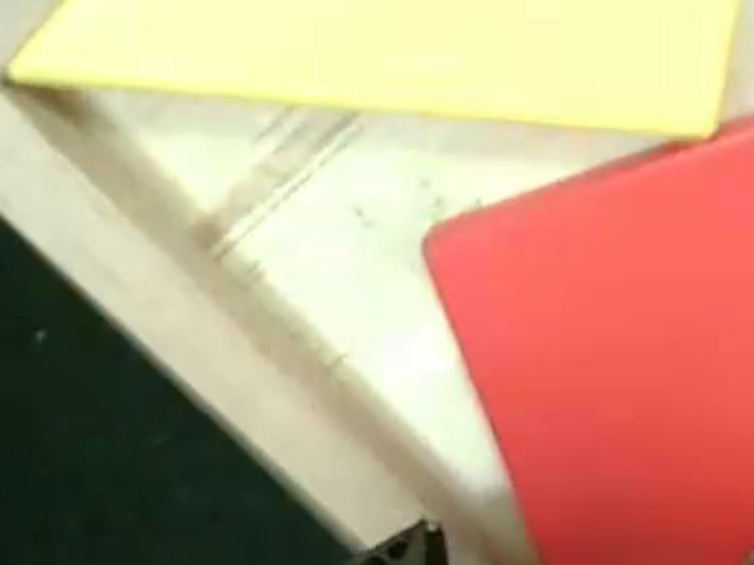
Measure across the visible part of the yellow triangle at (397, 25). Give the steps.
Real size ≈ 6.9 cm
Edges: (42, 25), (735, 25)
Apparent size = 735 - 42 = 693 px
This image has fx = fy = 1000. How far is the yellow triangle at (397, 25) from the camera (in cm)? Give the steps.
Distance from the camera = focal length · real size / apparent size = 1000 · 6.9 / 693 = 10.0 cm
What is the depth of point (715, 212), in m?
0.106
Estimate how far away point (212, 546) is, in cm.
13.1
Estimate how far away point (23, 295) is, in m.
0.116
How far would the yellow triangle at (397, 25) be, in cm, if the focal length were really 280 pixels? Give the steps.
Distance from the camera = focal length · real size / apparent size = 280 · 6.9 / 693 = 2.8 cm
